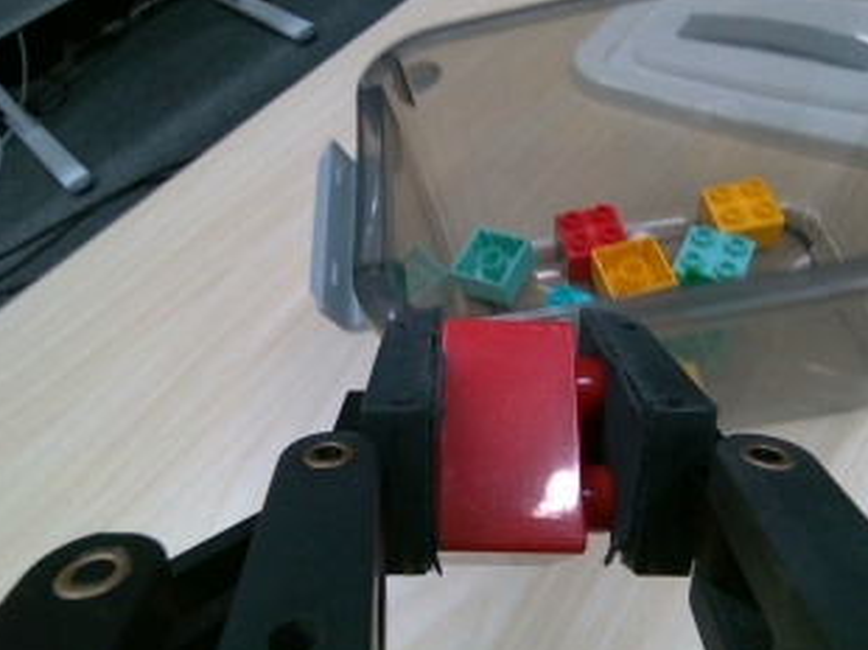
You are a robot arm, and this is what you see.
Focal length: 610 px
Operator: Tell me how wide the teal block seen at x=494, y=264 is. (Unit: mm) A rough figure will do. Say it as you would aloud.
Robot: thirty-seven millimetres
